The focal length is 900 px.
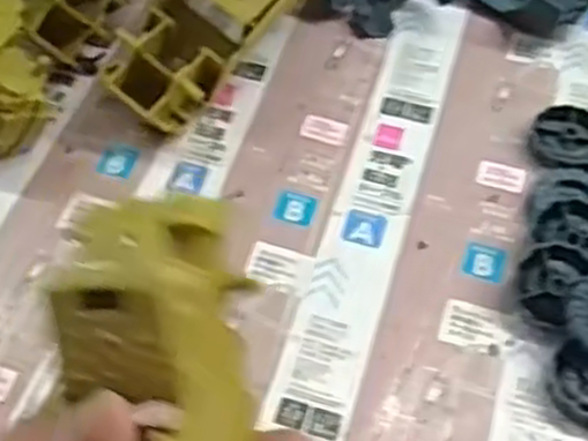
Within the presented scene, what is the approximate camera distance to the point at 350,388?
0.406m

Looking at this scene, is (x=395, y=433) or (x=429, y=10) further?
(x=429, y=10)

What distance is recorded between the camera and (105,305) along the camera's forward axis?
0.252 m

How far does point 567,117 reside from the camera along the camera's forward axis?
1.602 ft

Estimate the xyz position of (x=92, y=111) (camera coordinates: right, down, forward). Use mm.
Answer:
(-113, -61, 495)

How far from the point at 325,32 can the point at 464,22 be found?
0.083 m

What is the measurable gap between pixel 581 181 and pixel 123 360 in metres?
0.291

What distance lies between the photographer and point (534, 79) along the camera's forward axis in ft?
1.708

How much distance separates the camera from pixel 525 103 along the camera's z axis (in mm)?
509

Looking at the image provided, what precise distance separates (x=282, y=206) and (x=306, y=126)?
55 mm

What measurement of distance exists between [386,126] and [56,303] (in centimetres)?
27.5

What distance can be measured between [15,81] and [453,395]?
260 millimetres

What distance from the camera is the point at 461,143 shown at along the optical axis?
0.490 meters

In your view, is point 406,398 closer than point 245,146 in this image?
Yes

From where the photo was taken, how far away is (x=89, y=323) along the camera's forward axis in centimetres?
25.5

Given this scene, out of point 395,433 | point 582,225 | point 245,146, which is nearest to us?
point 395,433

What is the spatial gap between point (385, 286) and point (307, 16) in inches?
7.43

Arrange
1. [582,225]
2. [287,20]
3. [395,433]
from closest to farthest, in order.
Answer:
[395,433] < [582,225] < [287,20]

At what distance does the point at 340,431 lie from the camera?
395 mm

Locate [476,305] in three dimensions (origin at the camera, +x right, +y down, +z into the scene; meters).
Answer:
(0.085, 0.040, 0.435)

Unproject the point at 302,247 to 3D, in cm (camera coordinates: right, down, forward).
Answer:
(0.4, 1.3, 44.9)

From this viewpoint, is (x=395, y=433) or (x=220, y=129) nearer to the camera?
(x=395, y=433)

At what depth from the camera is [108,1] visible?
1.648 ft
